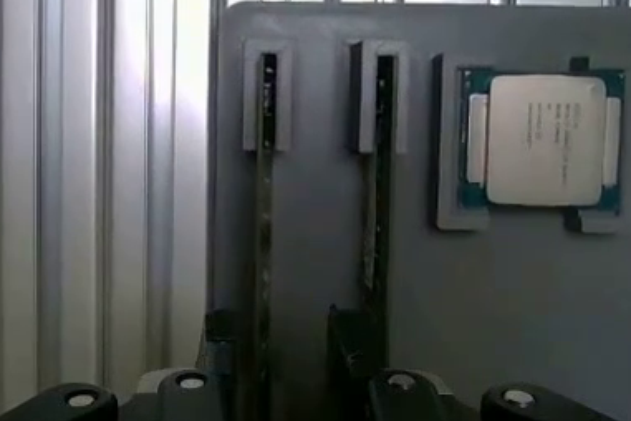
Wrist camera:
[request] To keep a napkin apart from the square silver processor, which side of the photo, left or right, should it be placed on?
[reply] left
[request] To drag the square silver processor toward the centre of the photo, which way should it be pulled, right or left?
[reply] left
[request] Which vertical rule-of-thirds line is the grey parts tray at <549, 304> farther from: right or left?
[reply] left
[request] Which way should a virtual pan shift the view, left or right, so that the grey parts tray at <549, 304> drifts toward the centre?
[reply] right
